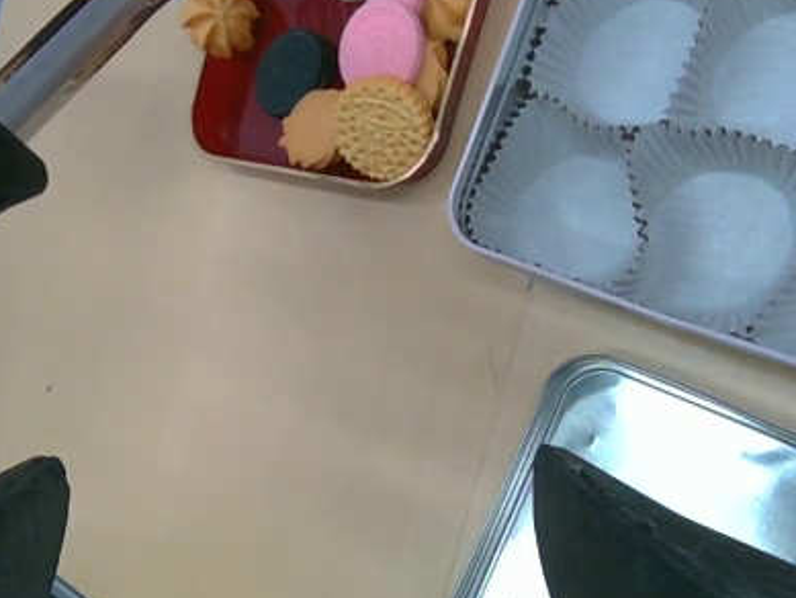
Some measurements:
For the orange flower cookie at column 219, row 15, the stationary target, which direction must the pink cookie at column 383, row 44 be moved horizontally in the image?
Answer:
Left
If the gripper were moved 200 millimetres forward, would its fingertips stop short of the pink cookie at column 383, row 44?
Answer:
Yes
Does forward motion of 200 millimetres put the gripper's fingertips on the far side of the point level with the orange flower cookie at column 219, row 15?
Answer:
No
